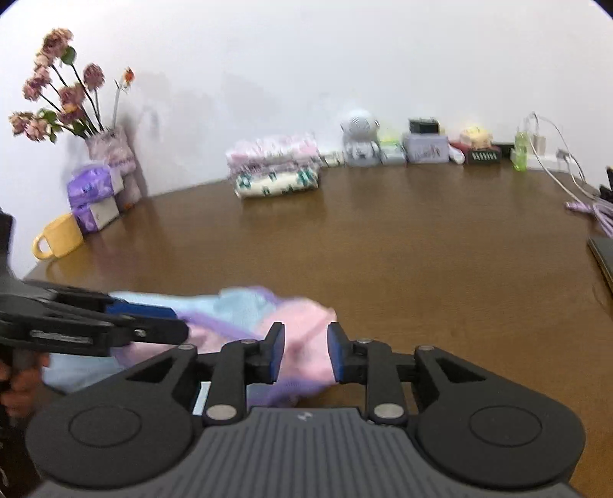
**Question:** What's the depth of the spot at [67, 180] in this frame in m?
**Answer:** Its depth is about 0.773 m.

**Question:** How long would a straight line from the spot at [67, 180] to the spot at [62, 274] be in m?
**Answer:** They're about 0.649 m apart.

**Question:** What's the z-distance of the spot at [517, 161] from the camera in m?
**Answer:** Somewhere near 0.511 m.

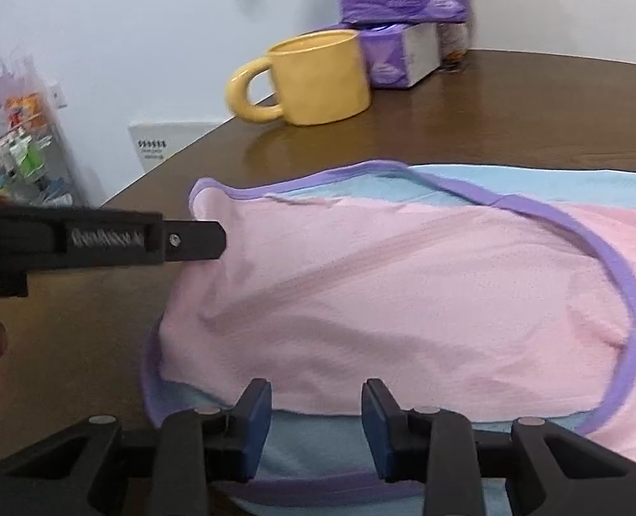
**Question:** What's the depth of the spot at [284, 128] in this frame in m?
**Answer:** Its depth is about 0.477 m.

**Question:** How long would a straight line from the spot at [284, 128] to the spot at [58, 8] be in m?
**Answer:** They're about 1.172 m apart.

**Question:** What's the z-distance of the spot at [308, 452] from the camera in m?
**Answer:** Somewhere near 0.171 m.

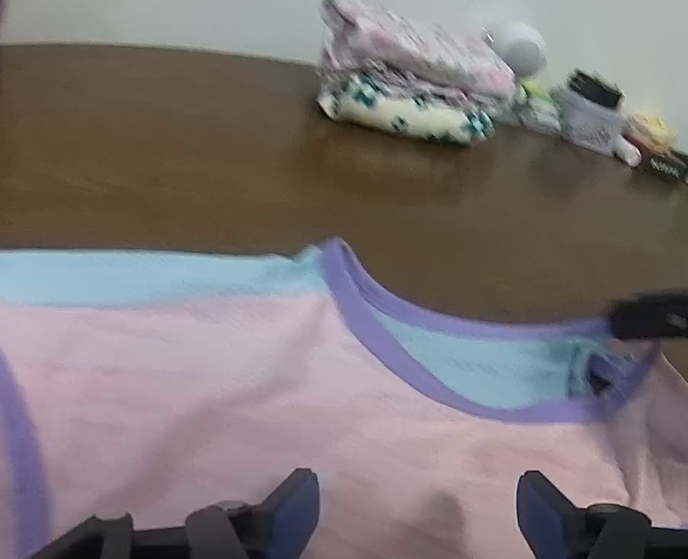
**Question:** What's the depth of the spot at [191, 454] in this frame in m?
**Answer:** Its depth is about 0.176 m.

**Question:** How long would a straight line from the spot at [470, 453] to the spot at [201, 70] be in m?
**Answer:** They're about 0.477 m apart.

**Question:** What's the z-distance of the spot at [620, 353] from the camera in m?
**Answer:** Somewhere near 0.274 m.

